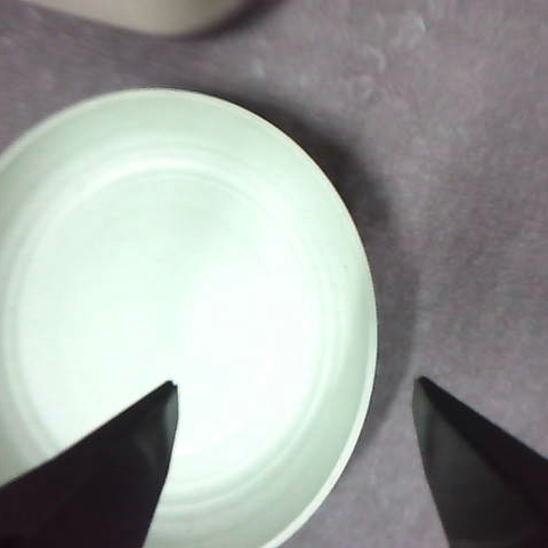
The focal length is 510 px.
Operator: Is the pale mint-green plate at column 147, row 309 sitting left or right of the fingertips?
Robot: left
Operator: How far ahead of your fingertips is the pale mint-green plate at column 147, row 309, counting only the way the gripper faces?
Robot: 0.109 metres
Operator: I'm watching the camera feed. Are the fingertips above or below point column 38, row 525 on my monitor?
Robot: above
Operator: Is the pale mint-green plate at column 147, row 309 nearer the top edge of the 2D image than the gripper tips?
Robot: yes
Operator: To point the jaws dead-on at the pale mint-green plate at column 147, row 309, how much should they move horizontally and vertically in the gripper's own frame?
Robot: 0.067 metres to the left / 0.029 metres down
